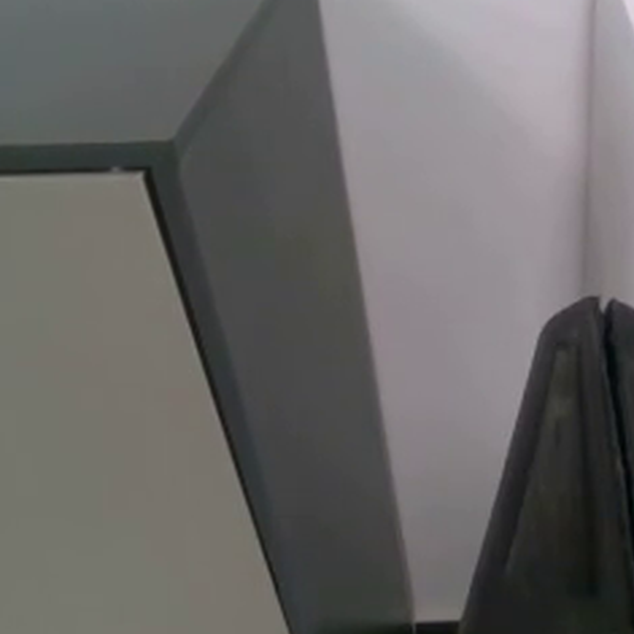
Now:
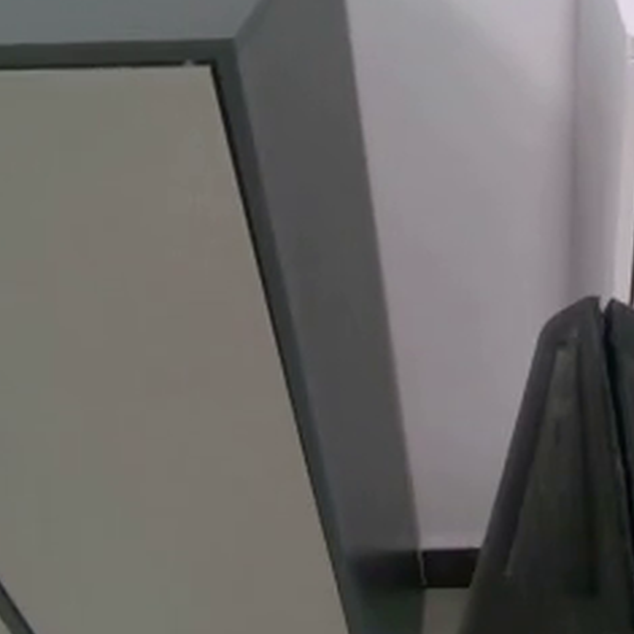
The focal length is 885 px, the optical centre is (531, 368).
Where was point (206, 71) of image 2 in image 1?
[138, 179]
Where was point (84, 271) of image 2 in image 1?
[3, 401]
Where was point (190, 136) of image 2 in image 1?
[122, 252]
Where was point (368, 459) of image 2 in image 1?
[355, 560]
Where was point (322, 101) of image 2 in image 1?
[296, 173]
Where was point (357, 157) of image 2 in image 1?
[341, 222]
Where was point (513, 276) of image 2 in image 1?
[517, 343]
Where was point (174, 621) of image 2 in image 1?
out of view
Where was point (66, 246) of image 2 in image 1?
out of view
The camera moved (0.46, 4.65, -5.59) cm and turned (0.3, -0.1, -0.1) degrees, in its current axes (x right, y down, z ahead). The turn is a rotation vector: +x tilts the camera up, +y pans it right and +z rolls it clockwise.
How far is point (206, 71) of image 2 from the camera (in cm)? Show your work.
In image 1: (138, 179)
Lens distortion: small
Corrected for the turn = (138, 179) rotated by (-0.3, 0.1, 0.1) degrees = (141, 183)
Disparity in y = 183 - 71 = 112 px
Pixels from centre = 183 - 368 = -185 px
Depth = (focal length * move down - pixels from centre * move ahead) / disparity = (885 * 4.65 - (-185) * (-5.59)) / 112 = (4115.25 - 1034.15) / 112 = 3081.1 / 112 = 27.5 cm
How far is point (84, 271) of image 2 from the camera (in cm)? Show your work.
In image 1: (3, 401)
Lens distortion: small
Corrected for the turn = (3, 401) rotated by (-0.3, 0.1, 0.1) degrees = (5, 405)
Disparity in y = 405 - 271 = 134 px
Pixels from centre = 405 - 368 = 37 px
Depth = (focal length * move down - pixels from centre * move ahead) / disparity = (885 * 4.65 - 37 * (-5.59)) / 134 = (4115.25 - (-206.83)) / 134 = 4322.08 / 134 = 32.3 cm
